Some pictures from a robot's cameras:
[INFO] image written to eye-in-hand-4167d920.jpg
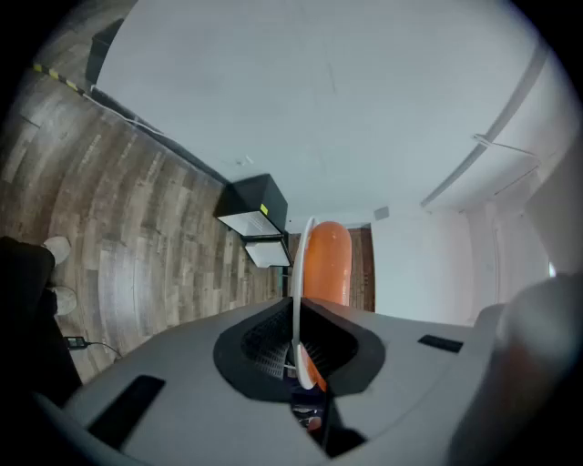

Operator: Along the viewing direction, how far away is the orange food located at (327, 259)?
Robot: 12.2 cm
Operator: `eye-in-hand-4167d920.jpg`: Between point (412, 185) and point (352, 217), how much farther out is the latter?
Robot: 78.9 cm
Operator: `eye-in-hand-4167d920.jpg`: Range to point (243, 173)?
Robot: 99.9 cm
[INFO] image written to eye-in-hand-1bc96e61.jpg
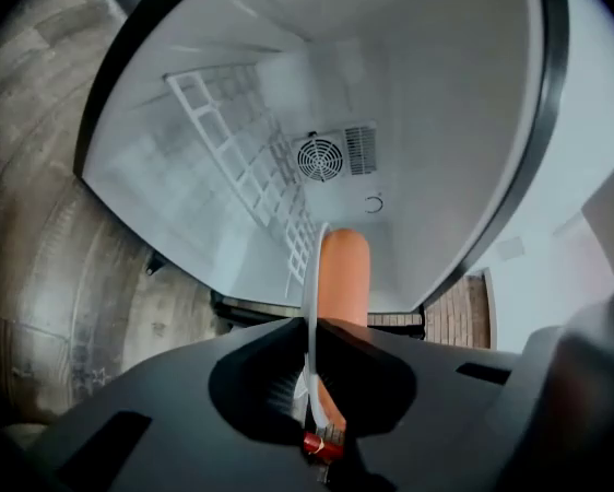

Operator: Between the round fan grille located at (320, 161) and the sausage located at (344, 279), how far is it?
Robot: 23.3 cm
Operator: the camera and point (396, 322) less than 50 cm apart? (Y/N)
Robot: Y
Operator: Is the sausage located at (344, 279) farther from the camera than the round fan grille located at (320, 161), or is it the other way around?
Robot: the round fan grille
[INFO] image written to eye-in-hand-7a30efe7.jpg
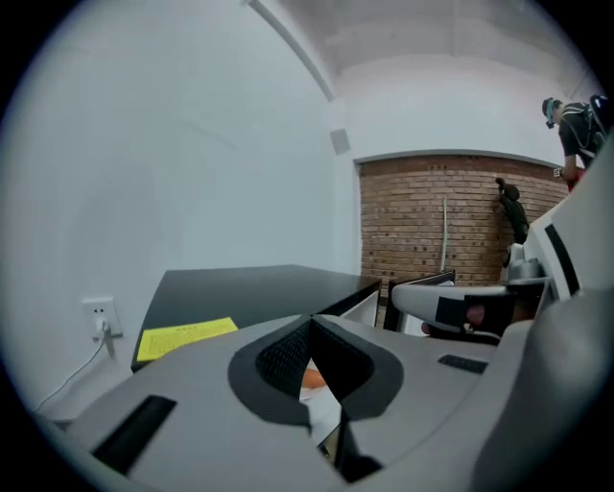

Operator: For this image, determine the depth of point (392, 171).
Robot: 120.2 cm
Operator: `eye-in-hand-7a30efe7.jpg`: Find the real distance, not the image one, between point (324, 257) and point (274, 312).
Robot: 90.7 cm
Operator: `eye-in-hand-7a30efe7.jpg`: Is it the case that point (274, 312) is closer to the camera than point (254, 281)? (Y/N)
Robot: Y
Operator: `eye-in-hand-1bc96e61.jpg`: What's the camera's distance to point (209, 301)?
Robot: 37.8 cm
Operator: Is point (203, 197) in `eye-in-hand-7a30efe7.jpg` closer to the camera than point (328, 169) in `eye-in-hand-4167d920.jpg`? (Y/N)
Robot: Y
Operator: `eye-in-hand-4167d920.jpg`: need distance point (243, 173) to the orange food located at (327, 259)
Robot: 108.8 cm
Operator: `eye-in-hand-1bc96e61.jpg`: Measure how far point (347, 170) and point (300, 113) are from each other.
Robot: 13.1 cm
